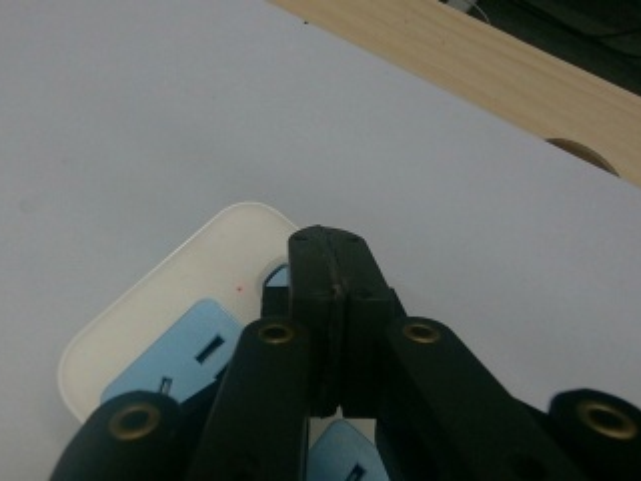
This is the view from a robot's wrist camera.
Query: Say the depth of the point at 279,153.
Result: 0.17 m
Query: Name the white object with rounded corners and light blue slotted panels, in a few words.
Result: A power strip
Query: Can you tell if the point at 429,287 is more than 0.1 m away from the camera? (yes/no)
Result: Yes
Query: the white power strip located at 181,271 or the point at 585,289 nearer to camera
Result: The white power strip located at 181,271
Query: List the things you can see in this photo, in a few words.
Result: Black gripper, white and blue power strip, pale tabletop, wooden edge, dark floor
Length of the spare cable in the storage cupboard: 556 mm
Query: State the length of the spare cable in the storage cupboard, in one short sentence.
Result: The spare cable in the storage cupboard is 556 mm long.
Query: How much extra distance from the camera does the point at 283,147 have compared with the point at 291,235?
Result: 0.06 m
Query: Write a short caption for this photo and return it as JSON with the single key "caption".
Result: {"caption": "A black gripper above a white and blue object on a pale tabletop"}
